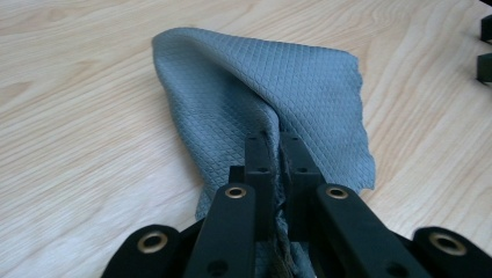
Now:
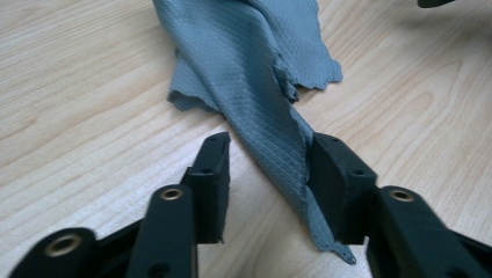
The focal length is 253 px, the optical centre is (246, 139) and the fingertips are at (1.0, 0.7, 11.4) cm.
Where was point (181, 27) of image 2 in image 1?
[269, 117]
